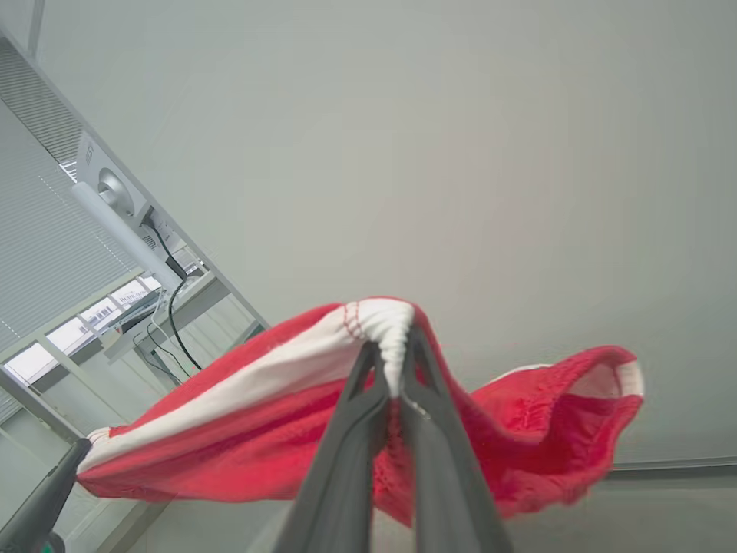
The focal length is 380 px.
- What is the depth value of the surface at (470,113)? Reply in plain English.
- Roughly 36.6 centimeters.
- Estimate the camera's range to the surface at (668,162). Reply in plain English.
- The surface at (668,162) sits about 30.8 centimeters away.
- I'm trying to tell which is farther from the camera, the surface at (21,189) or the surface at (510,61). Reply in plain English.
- The surface at (21,189), it's more distant.
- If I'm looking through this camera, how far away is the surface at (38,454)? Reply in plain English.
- Close to 175.0 centimeters.
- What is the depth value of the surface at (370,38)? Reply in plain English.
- Roughly 37.1 centimeters.
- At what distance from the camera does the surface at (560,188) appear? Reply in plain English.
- 36.2 centimeters.
